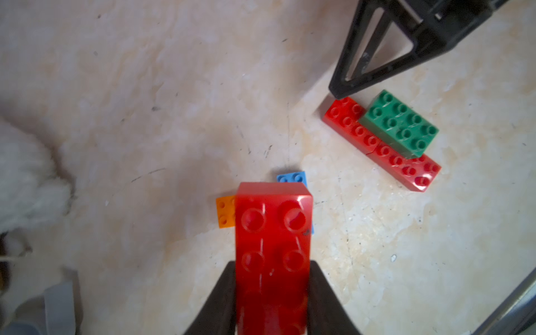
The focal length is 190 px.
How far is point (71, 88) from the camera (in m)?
0.25
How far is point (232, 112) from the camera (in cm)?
23.0
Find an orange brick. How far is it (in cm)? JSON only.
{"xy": [225, 212], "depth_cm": 20.5}
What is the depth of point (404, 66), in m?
0.12
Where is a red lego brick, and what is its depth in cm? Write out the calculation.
Pixel: (273, 232)
Edges: (236, 258), (309, 258)
Apparent span = 309 - 236 = 73 px
Physical span ~ 2.9 cm
Depth = focal length * physical span / apparent span = 190 * 2.9 / 73 = 7.5 cm
